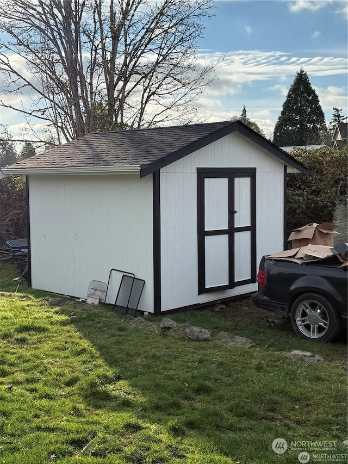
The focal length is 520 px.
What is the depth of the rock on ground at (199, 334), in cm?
686.7
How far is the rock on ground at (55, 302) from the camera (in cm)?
908.6
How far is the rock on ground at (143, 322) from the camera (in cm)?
784.4
